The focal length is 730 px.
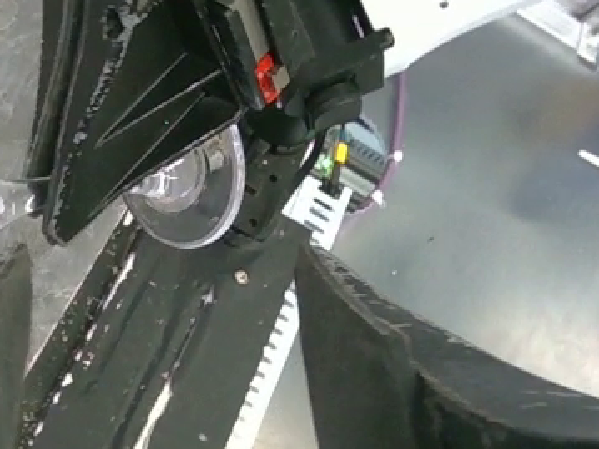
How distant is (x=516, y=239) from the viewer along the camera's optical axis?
2.067 feet

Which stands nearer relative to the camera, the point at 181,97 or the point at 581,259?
the point at 181,97

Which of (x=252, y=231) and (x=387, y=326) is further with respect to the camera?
(x=252, y=231)

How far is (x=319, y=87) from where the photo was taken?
443mm

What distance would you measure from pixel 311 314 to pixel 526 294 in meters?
0.51

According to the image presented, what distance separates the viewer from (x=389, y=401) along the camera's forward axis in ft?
0.30

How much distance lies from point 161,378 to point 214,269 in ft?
0.28

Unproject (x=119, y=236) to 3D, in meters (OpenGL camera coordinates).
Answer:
(-0.125, -0.008, -0.490)

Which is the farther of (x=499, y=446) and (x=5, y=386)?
(x=5, y=386)

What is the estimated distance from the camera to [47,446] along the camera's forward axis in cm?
42.6

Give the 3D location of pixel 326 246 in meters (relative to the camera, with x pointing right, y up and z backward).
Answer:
(0.017, -0.016, -0.553)

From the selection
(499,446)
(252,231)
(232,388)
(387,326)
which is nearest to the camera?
(499,446)

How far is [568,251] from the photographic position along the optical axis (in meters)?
0.65

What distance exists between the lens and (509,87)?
2.251 feet

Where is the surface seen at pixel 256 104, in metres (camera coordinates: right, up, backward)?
(-0.016, 0.041, -0.248)

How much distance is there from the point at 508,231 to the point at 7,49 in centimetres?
42.2

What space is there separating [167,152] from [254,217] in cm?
28.0

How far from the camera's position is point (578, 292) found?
63.8cm

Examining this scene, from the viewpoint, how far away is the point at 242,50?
224mm

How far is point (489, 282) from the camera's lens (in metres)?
0.60

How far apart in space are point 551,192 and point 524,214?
0.128 ft

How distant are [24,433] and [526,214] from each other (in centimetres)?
43.7

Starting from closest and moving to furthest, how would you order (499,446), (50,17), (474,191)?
(499,446), (50,17), (474,191)
